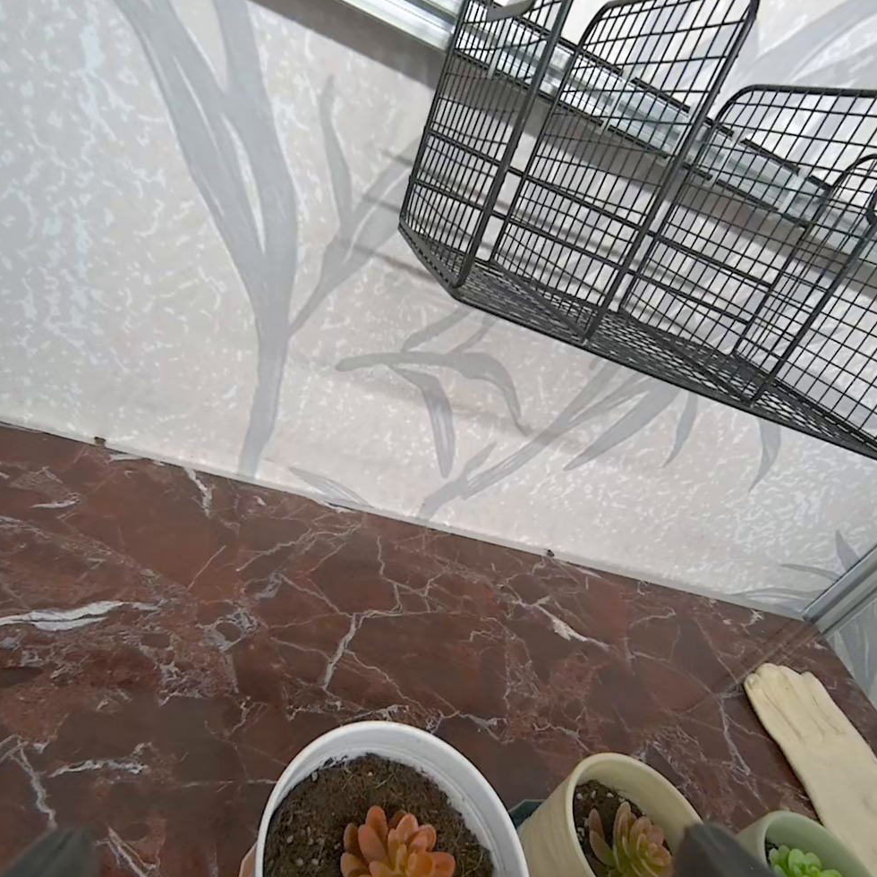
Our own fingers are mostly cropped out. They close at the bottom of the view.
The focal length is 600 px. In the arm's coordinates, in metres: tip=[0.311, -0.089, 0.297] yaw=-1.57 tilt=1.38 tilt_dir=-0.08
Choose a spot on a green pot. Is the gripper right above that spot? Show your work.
Green pot: pixel (785, 827)
Spot straight below the gripper: below the picture
Offset right in the picture ≈ 0.369 m
Offset up in the picture ≈ 0.153 m
Picture right, in the arm's axes = (cos(yaw), sin(yaw)) = (cos(-1.57), sin(-1.57)) = (0.001, -1.000)
Picture up, in the arm's axes = (-sin(yaw), cos(yaw)) = (1.000, 0.001)
Move = offset right × picture right + offset up × picture up = 0.369 × (0.001, -1.000) + 0.153 × (1.000, 0.001) = (0.153, -0.369) m
Goal = tip + move = (0.311, -0.089) + (0.153, -0.369) = (0.464, -0.458) m
Distance to move = √(0.153² + (-0.369)²) = 0.399 m
Lined up (within 0.02 m)? 0.399 ≥ 0.02, so no
